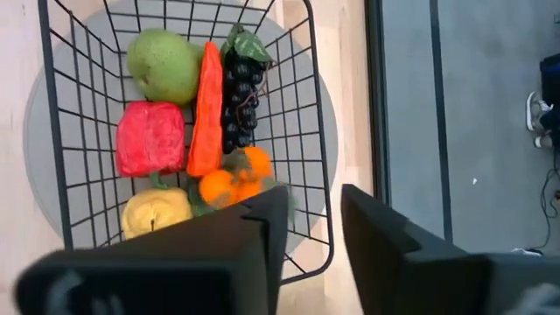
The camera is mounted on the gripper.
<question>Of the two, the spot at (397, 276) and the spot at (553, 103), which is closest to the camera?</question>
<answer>The spot at (397, 276), by the look of it.</answer>
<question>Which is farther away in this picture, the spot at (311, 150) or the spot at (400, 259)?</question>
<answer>That would be the spot at (311, 150).</answer>
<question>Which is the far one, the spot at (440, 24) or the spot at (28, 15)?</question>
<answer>The spot at (440, 24) lies farther out.</answer>
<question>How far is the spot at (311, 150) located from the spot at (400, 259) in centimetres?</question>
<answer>roughly 35.7 centimetres</answer>
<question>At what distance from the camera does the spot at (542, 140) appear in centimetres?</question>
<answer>Depth: 208.7 centimetres.</answer>
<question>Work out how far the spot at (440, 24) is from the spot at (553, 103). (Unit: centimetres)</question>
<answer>Around 113.5 centimetres.</answer>
